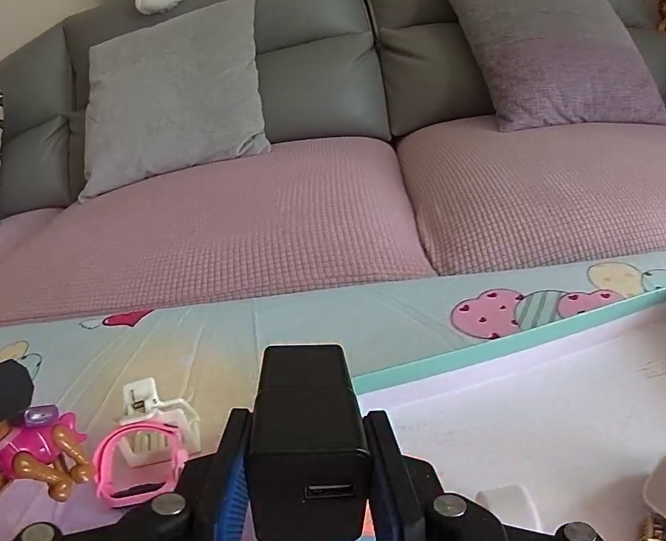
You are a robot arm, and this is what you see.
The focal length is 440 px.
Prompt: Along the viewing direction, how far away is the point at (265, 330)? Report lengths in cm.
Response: 34.0

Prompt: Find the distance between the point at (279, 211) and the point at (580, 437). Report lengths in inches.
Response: 16.7

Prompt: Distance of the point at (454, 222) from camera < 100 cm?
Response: Yes.

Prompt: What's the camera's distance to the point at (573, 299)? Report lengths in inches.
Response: 11.9

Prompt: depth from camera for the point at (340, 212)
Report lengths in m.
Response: 0.520

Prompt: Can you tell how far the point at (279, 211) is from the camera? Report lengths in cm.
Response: 53.9

